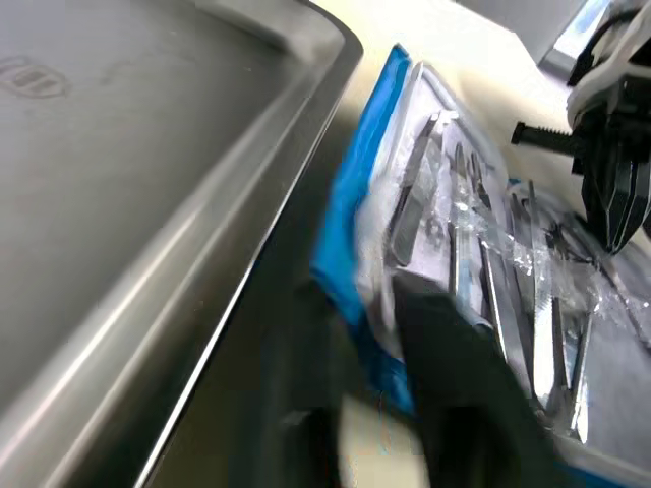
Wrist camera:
1. nearer the camera? the point at (83, 273) or the point at (271, 112)
The point at (83, 273)
2. By how much does the camera's distance to the point at (326, 37) exceed its distance to the point at (111, 208) (m)?
Roughly 0.110 m
3. Is the point at (66, 92) or the point at (603, 21) the nearer one?
The point at (66, 92)
4. How far off is the point at (506, 279) from whoever took this picture (m)?
Roughly 0.136 m
5. How far would I have to move to get from the point at (506, 279) to the point at (326, 37) in a straight line (m)?
Roughly 0.174 m
